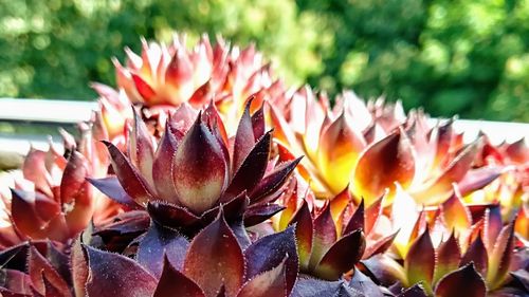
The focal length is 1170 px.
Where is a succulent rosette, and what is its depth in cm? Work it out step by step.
Pixel: (376, 149)
Edge pixels: (272, 124), (496, 177)
Size in pixels = √((496 − 272)² + (177 − 124)²) = 230 px
Actual size ≈ 6.7 cm
Distance = focal length × actual size / size in pixels = 1170 × 6.7 / 230 = 34.1 cm
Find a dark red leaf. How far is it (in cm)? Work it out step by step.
Pixel: (216, 259)
Edge pixels: (217, 293), (219, 212)
Size in pixels = √((219 − 217)² + (293 − 212)²) = 81 px
Actual size ≈ 1.7 cm
Distance = focal length × actual size / size in pixels = 1170 × 1.7 / 81 = 24.6 cm
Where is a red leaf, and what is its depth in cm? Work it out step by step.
Pixel: (199, 169)
Edge pixels: (199, 114), (199, 212)
Size in pixels = 212 − 114 = 98 px
Actual size ≈ 2.3 cm
Distance = focal length × actual size / size in pixels = 1170 × 2.3 / 98 = 27.5 cm
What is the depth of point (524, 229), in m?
0.330
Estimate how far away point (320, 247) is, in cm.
29.2
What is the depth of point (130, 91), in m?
0.424
